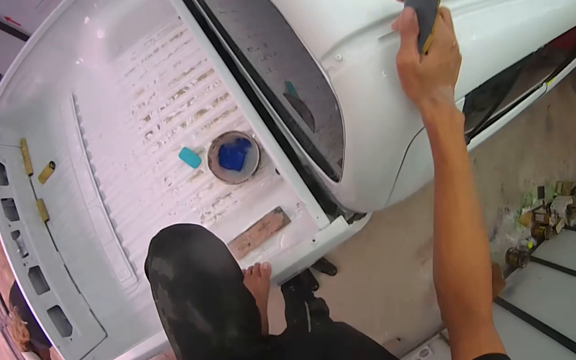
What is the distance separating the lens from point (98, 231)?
1.24 meters

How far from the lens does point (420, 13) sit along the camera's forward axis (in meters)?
0.24

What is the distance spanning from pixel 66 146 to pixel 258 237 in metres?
1.29

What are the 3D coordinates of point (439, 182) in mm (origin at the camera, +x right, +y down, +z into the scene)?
(177, -1, 301)

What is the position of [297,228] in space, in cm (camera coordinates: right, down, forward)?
(3.2, 16.1, 93.9)

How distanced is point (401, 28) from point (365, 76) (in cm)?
9.5

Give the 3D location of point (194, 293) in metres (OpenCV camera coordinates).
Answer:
(-0.113, 0.129, 0.301)

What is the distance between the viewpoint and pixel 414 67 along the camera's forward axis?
0.844ft

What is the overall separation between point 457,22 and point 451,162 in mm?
225

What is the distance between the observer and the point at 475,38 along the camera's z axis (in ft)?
1.06

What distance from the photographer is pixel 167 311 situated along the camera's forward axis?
0.30 metres

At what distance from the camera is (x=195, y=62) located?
1.28 metres

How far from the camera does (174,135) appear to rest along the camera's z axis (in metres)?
1.27

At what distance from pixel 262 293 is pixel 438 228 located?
1.792 ft

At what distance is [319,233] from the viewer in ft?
2.45

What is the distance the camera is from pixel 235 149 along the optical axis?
1.16 m

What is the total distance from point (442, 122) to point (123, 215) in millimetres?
1422

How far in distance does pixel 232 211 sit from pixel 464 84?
105.4cm
